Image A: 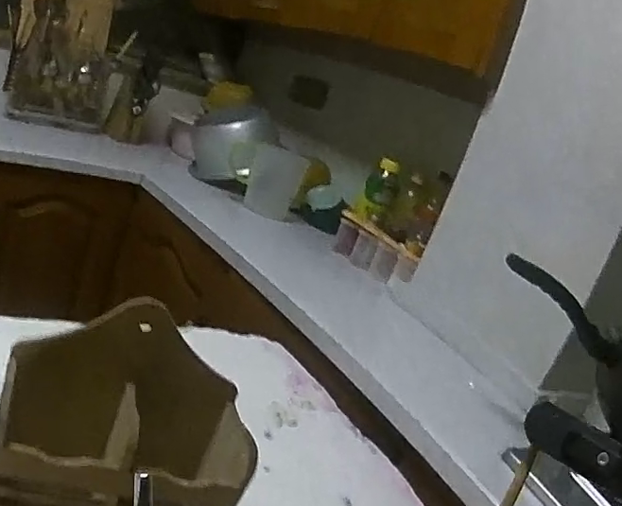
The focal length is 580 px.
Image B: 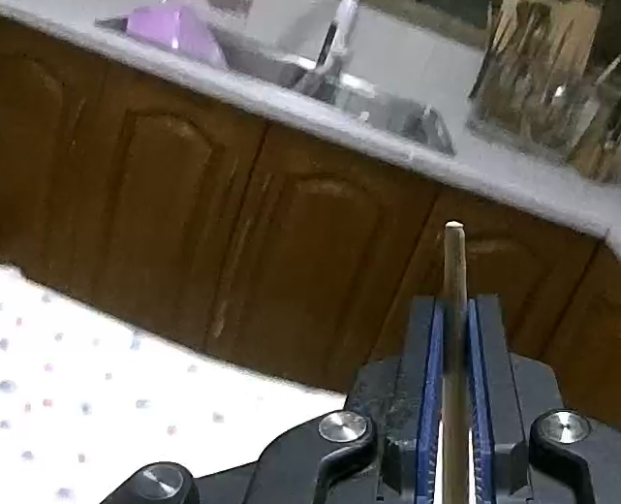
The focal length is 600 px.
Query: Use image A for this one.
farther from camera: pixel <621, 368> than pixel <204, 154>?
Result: no
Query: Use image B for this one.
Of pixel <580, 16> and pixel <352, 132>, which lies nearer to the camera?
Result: Pixel <352, 132> sits closer.
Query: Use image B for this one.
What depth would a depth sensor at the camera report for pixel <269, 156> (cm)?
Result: I'd estimate 113 cm.
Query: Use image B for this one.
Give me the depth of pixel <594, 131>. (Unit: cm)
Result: Its depth is about 139 cm.
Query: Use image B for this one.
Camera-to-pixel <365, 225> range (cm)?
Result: Somewhere near 117 cm.
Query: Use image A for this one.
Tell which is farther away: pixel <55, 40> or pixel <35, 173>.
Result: The farther one is pixel <55, 40>.
